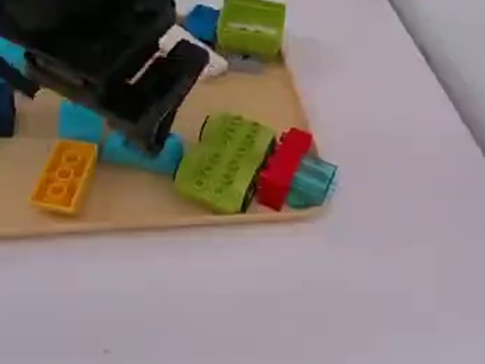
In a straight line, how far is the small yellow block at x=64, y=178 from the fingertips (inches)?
13.7 inches.
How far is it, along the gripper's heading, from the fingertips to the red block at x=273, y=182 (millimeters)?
293 millimeters.
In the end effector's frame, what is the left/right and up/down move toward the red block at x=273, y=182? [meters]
Right by 0.026 meters and down by 0.140 meters.
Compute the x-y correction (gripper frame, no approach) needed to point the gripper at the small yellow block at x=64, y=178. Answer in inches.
Left by 5.2 inches and down by 5.3 inches.
